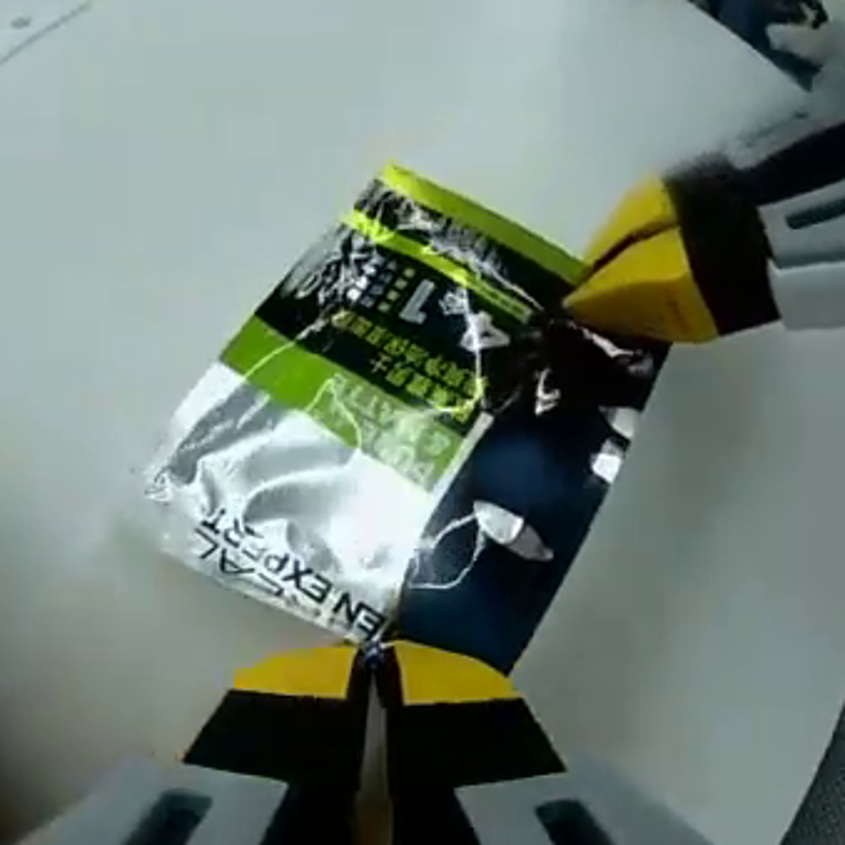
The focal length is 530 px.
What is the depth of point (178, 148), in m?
0.186
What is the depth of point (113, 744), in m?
0.114
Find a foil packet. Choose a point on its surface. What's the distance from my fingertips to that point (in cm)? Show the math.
Where the fingertips would meet: at (368, 603), depth ~ 12.4 cm
Foil packet: at (317, 447), depth ~ 13.4 cm
Forward = object depth - fingertip depth = 13.4 - 12.4 = 1.0 cm
Right of the fingertips ~ -1.3 cm
Down from the fingertips ~ -3.8 cm
Distance = sqrt(forward**2 + right**2 + down**2) = sqrt(1.0**2 + (-1.3)**2 + (-3.8)**2) = 4.1 cm
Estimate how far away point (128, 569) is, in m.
0.133
